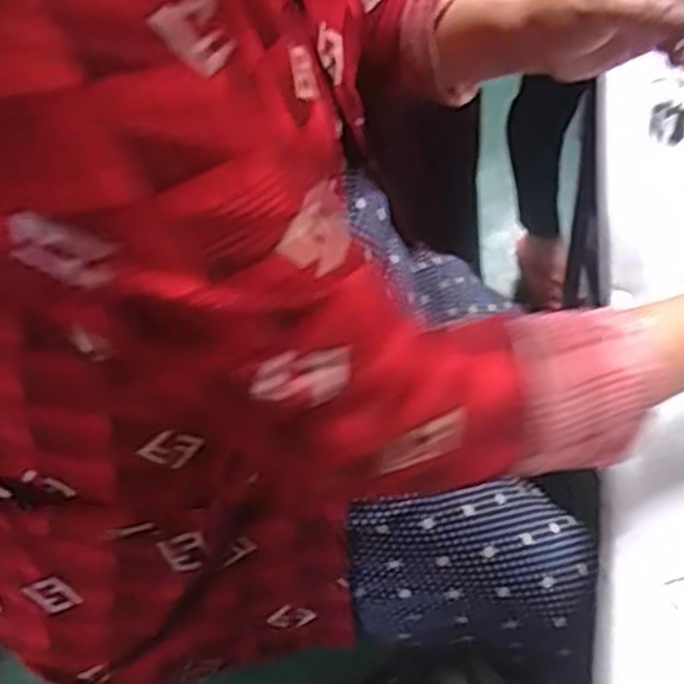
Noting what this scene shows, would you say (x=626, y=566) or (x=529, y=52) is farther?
(x=529, y=52)

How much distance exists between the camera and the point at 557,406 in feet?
1.202

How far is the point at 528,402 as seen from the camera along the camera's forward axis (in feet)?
1.174

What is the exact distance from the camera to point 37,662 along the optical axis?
24.49 inches

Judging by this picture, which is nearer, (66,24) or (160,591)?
(66,24)

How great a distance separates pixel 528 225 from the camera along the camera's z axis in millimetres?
1761

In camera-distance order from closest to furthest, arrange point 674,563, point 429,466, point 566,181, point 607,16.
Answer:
point 429,466, point 674,563, point 607,16, point 566,181

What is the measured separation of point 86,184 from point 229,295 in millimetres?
56

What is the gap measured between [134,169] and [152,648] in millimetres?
449

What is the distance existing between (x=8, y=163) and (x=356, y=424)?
14.7 cm

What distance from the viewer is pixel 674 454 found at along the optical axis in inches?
18.95

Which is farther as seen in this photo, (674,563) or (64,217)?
(674,563)

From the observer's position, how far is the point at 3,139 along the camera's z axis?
0.270m

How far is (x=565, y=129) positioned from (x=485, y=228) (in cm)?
34.4

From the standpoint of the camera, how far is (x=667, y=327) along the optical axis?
39.5 centimetres

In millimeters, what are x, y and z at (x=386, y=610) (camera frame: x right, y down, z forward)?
(33, 197, 590)

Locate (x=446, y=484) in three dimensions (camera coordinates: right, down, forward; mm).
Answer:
(49, 67, 381)

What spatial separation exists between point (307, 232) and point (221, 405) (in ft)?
0.250

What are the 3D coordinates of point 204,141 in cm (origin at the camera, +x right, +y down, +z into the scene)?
(-4.2, -6.2, 27.5)

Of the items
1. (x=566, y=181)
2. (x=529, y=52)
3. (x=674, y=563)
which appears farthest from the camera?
(x=566, y=181)

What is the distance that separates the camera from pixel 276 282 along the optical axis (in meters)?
0.302

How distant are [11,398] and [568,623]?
0.396 metres

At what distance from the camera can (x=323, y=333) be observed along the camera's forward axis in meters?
0.313
